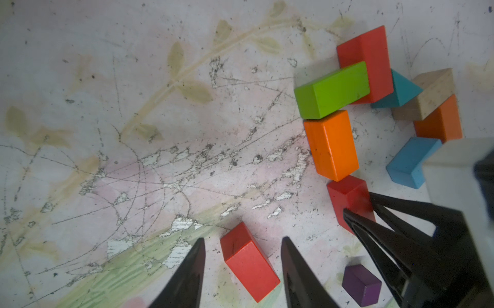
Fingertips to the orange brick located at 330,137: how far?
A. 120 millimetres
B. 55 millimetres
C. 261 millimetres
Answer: A
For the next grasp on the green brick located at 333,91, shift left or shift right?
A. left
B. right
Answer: B
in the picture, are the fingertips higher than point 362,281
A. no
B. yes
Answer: B
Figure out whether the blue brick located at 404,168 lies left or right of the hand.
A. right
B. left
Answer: A
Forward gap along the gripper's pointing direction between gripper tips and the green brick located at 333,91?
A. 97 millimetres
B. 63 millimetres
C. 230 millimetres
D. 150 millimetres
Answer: A
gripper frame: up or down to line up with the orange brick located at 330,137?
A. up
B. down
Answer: A
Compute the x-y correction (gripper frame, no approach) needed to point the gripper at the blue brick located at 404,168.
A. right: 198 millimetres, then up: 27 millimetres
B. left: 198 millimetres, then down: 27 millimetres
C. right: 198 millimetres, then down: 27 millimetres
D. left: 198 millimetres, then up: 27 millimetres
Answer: C
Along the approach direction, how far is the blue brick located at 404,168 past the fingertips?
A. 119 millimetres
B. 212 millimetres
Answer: A
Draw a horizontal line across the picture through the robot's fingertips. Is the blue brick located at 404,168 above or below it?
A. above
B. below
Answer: A
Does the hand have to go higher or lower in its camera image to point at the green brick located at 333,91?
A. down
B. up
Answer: B
